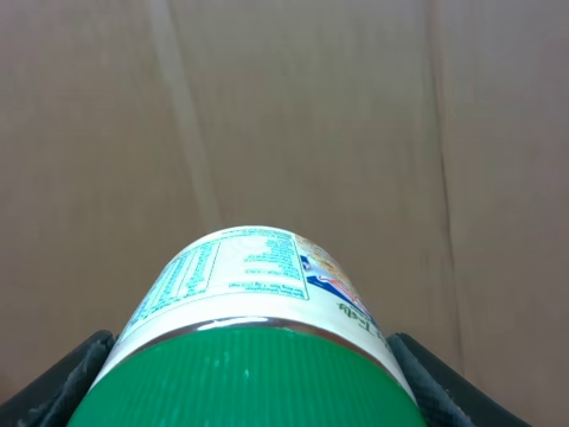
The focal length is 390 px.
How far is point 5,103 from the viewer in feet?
0.92

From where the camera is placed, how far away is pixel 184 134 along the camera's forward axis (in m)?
0.23

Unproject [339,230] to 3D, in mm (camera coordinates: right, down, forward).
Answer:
(30, 9, 214)

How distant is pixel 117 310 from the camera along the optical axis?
0.30 m

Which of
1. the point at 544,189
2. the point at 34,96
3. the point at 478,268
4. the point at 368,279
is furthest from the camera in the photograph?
the point at 34,96

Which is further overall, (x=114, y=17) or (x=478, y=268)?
(x=114, y=17)

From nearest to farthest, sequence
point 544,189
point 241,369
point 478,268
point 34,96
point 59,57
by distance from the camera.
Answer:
point 241,369
point 544,189
point 478,268
point 59,57
point 34,96

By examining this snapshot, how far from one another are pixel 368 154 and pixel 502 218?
0.226 feet

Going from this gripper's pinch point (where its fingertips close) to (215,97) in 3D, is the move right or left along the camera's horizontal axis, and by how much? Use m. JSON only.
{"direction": "left", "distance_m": 0.034}

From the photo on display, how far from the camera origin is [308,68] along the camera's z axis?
7.54 inches

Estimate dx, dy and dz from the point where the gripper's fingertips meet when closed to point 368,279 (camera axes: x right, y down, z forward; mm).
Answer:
(52, 2, 122)

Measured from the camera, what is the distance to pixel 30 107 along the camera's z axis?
271mm

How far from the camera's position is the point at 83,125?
25.7cm

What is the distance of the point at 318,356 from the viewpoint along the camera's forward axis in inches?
2.51

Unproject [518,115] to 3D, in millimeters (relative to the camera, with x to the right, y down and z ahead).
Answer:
(100, -42, 169)

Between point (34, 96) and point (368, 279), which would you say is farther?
point (34, 96)

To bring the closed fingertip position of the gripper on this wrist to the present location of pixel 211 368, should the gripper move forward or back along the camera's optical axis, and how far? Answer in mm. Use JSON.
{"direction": "back", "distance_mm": 36}

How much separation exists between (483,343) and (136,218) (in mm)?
226

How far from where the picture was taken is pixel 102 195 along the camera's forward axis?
27.1 centimetres

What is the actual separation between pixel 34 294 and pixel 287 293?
1.187ft

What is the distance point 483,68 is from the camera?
0.552 feet

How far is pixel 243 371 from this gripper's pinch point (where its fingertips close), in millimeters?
38

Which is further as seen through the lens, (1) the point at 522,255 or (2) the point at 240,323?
(1) the point at 522,255

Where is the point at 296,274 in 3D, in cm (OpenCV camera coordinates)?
(0.3, 1.3, 8.4)

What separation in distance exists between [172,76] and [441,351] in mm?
217

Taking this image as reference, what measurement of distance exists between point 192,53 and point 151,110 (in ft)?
0.15

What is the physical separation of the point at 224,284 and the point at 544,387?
0.665 ft
